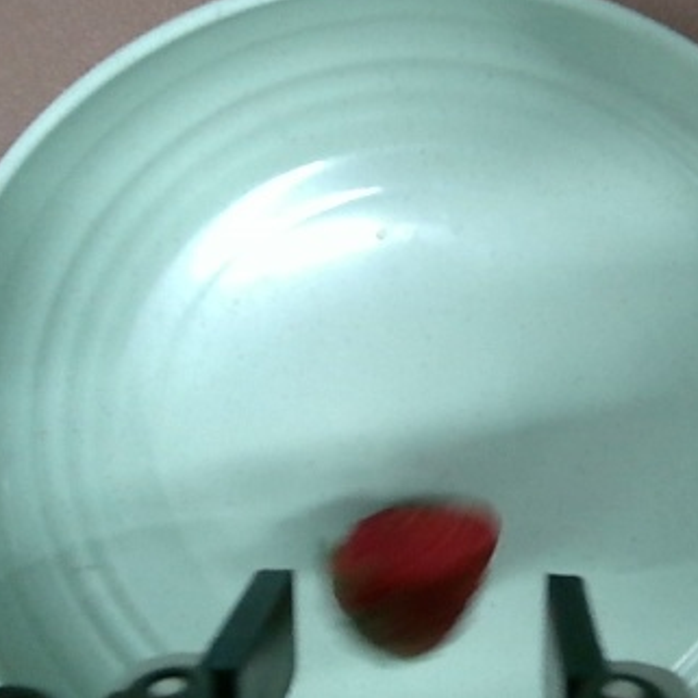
what in-plane offset gets the end effector aligned with the red strawberry at <414, 572> in the wrist cam view
Adjust 0.1 cm to the left and 1.0 cm up.

For the fingers to point straight at the pale green plate at <72, 235>, how much horizontal and vertical travel is needed?
Correction is 6.7 cm to the left and 8.1 cm up.

How far does the hand have to reach forward to get level with the red strawberry at <414, 572>?
1.3 cm along the approach axis.

Along the approach direction, how far is the pale green plate at <72, 235> past the fingertips?
0.7 cm forward.

